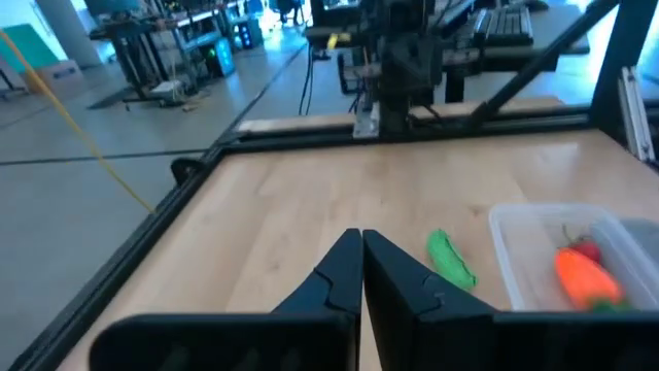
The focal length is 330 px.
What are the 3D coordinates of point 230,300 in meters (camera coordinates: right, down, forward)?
(-0.119, 0.130, 0.387)

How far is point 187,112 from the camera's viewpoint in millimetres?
3724

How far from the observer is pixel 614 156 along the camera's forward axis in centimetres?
51.6

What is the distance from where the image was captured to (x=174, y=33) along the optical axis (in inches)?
157.83

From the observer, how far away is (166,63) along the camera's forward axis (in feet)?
13.82

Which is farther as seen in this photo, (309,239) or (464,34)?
(464,34)

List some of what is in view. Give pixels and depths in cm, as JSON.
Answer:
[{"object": "red berry", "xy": [585, 250], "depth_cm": 33.3}]

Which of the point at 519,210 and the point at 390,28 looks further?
the point at 390,28

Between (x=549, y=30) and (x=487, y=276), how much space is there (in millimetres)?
888

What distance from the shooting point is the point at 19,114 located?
15.422 ft

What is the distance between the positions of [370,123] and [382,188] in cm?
21.1

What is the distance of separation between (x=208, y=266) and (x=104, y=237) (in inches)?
76.53

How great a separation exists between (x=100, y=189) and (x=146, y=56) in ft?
7.86

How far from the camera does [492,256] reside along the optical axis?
0.39m

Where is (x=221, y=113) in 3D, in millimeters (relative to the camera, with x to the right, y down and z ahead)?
(-1168, -790, 3521)

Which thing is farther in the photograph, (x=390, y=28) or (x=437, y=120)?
(x=437, y=120)

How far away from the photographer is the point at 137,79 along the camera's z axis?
4.04m

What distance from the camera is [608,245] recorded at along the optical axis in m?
0.33
